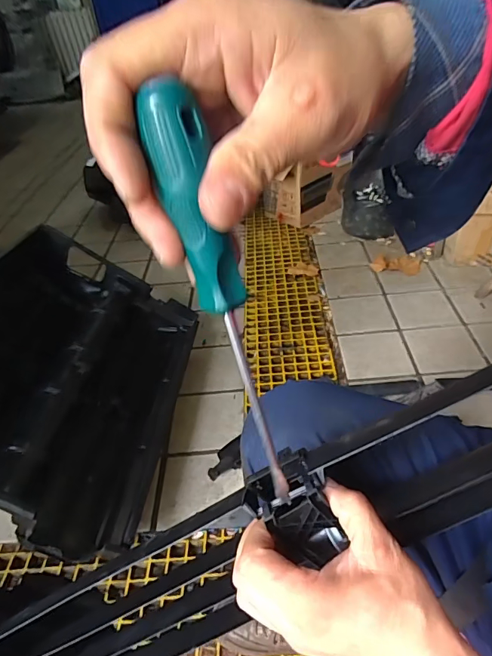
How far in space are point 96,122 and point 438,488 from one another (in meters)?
0.331

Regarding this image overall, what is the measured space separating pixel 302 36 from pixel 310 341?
1252mm

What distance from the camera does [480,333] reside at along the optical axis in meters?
1.351

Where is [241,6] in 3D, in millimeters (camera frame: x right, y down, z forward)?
(-1, -120, 175)

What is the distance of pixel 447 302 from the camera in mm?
1430

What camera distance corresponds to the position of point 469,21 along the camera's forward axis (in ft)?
0.746

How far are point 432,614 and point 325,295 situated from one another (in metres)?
1.424

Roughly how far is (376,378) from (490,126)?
1054 millimetres

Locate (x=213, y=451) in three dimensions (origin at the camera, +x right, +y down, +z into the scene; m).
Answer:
(-0.080, 0.329, 1.101)

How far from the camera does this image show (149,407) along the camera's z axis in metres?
1.156

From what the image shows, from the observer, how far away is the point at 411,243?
363 millimetres

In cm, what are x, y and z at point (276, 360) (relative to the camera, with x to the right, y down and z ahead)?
(10.2, 11.1, 135.0)

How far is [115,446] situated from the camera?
3.439 feet

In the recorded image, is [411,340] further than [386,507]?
Yes

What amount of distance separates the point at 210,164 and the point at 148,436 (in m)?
1.024

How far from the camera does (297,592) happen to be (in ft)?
0.799

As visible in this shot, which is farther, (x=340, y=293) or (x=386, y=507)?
(x=340, y=293)

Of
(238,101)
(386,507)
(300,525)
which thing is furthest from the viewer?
(386,507)

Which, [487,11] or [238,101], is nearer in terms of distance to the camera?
[238,101]

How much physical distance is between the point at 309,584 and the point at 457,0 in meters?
0.330

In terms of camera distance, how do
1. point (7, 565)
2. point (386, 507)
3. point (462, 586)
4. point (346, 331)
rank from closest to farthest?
point (386, 507), point (462, 586), point (7, 565), point (346, 331)

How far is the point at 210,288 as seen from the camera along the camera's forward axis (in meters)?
0.205

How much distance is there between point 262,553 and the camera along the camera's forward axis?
0.865 ft
